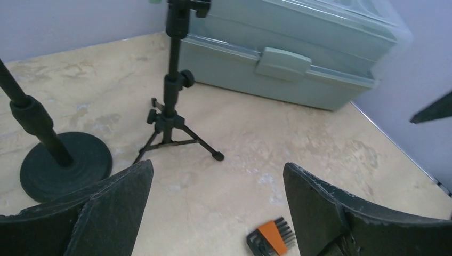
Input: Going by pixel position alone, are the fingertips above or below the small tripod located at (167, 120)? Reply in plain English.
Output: The fingertips appear below the small tripod located at (167, 120) in the image.
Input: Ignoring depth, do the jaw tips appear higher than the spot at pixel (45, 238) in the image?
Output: Yes.
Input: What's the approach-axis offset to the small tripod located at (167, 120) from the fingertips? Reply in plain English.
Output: About 13.3 centimeters.
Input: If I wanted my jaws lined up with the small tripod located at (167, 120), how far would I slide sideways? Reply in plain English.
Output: Roughly 7.5 centimeters to the left for the small tripod located at (167, 120).
